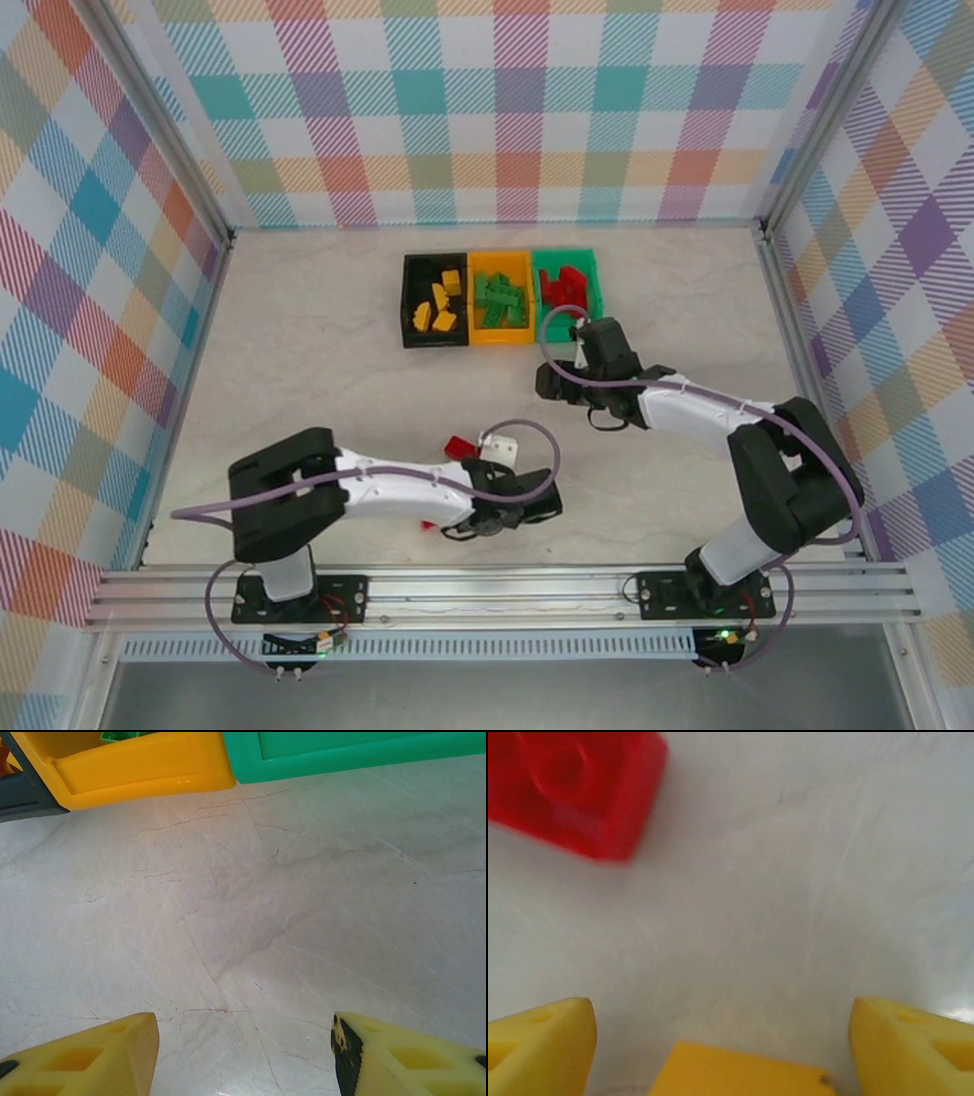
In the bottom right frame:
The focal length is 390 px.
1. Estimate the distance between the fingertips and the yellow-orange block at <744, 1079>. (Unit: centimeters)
1.4
